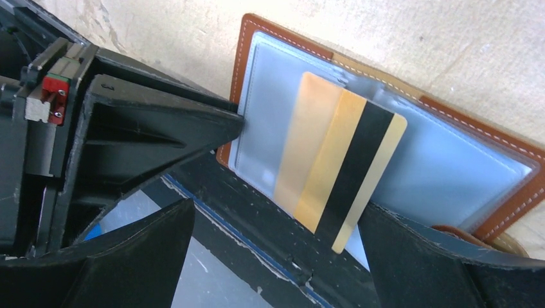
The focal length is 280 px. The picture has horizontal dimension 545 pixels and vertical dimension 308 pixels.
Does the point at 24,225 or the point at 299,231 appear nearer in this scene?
the point at 24,225

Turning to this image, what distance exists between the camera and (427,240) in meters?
0.088

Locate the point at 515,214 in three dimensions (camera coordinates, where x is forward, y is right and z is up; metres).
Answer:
(0.117, 0.101, -0.024)

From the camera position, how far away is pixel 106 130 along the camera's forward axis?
0.130 meters

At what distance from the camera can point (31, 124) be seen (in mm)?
109

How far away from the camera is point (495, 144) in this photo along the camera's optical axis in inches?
4.43

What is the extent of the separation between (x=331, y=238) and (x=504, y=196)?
3.15 inches

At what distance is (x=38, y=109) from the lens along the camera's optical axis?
0.339ft

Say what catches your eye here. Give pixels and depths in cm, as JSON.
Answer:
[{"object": "gold card", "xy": [335, 161], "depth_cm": 13.6}]

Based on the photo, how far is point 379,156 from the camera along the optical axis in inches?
4.82

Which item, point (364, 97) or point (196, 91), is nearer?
point (364, 97)

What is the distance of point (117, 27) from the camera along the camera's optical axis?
0.722ft

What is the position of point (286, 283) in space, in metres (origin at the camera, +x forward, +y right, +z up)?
(0.221, 0.007, -0.100)

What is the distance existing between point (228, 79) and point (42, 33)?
0.831 ft

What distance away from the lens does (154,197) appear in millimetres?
288

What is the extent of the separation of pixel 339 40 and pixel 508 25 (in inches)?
2.46

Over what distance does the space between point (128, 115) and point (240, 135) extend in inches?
2.63

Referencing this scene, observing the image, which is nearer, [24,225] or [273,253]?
[24,225]
